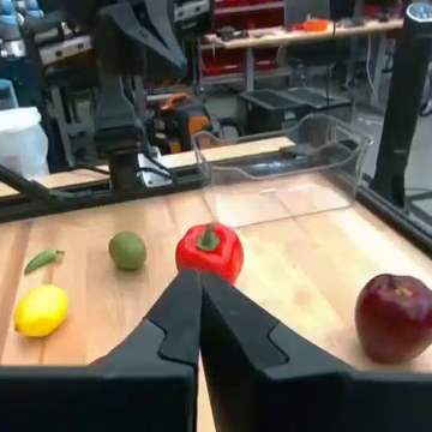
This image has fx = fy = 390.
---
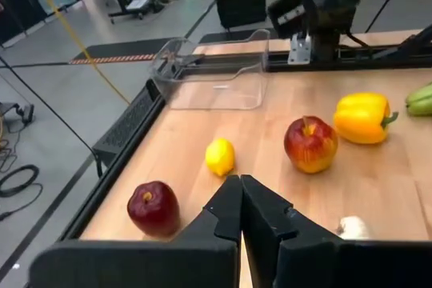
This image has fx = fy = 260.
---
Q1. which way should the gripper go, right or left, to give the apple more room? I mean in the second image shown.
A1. Left.

